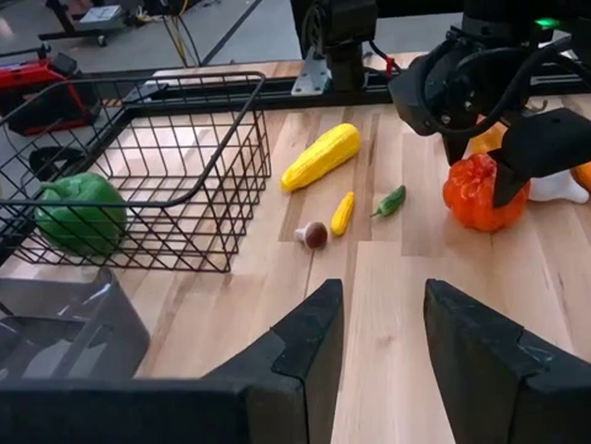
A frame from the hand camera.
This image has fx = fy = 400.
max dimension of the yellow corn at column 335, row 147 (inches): 4.6
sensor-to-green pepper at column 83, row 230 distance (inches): 15.7
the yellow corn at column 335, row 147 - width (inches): 1.5
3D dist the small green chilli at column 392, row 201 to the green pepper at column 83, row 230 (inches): 12.5
